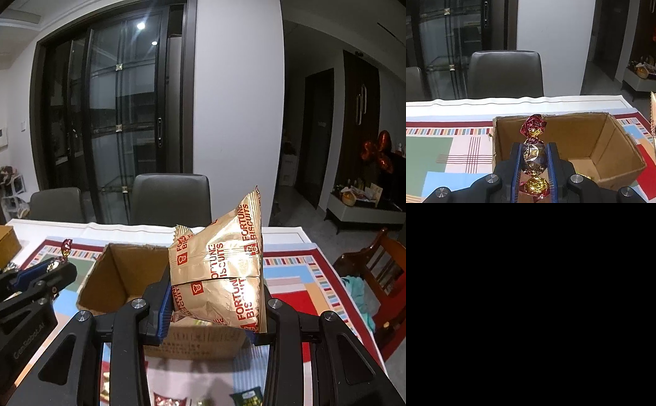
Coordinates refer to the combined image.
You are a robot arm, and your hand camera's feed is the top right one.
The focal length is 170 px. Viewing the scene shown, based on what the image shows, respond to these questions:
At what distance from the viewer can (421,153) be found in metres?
0.374

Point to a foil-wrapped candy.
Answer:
(534,156)

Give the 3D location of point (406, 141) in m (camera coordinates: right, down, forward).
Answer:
(-0.386, 0.122, 0.399)

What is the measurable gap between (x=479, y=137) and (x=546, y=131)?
226 mm

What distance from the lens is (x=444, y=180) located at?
0.319 meters

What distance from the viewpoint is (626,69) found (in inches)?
86.68

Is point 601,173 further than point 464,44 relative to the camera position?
No

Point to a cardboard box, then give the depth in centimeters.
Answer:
(617,137), 29.0 centimeters

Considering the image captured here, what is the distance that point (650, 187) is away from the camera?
0.998ft

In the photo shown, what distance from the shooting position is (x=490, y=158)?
392 mm

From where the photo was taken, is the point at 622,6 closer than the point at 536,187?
No

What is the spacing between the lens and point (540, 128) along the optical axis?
4.83 inches

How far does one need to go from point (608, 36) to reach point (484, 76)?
281.6 centimetres

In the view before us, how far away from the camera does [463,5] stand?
1.096m

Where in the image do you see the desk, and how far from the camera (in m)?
(408,161), 0.341 m

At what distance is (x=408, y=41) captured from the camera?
120.1 cm

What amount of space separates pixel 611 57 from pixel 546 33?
2.056m

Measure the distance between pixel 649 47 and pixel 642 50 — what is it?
14.2 centimetres

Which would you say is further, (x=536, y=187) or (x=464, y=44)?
(x=464, y=44)

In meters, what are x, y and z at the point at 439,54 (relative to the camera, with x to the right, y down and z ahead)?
(-0.814, -0.425, 1.295)
